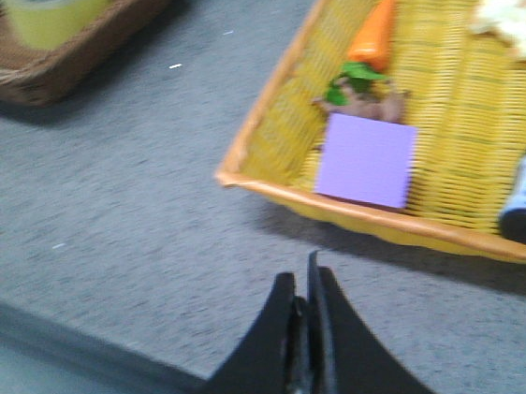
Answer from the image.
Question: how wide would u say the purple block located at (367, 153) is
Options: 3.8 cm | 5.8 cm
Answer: 5.8 cm

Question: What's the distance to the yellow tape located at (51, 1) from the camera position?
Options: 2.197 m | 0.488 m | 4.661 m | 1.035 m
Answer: 0.488 m

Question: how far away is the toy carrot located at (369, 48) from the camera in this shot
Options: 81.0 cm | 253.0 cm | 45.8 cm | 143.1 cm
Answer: 45.8 cm

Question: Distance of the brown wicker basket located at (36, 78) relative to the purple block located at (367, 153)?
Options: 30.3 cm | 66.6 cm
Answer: 30.3 cm

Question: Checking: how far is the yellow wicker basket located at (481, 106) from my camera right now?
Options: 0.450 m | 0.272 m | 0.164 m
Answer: 0.450 m

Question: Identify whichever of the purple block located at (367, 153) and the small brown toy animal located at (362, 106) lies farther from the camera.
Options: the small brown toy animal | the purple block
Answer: the small brown toy animal

